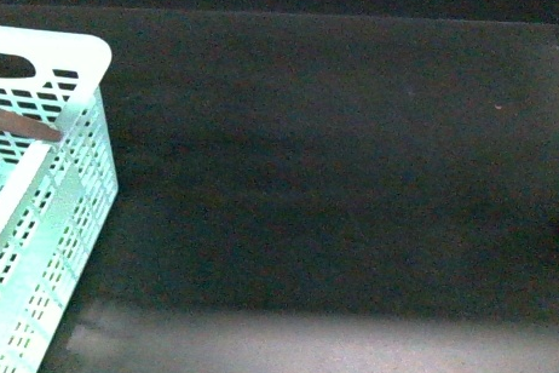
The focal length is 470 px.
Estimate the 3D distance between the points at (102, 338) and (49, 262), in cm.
11.4
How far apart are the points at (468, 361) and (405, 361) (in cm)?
6.1
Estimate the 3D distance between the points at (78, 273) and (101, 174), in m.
0.104
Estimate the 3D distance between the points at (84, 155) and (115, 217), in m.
0.098
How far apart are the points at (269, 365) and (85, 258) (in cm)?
21.9
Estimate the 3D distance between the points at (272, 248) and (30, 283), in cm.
25.8
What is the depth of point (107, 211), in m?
0.531
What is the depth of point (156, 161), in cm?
56.1
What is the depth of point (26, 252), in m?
0.368
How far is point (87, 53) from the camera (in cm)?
44.3
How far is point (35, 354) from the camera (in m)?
0.430
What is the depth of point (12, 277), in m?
0.362
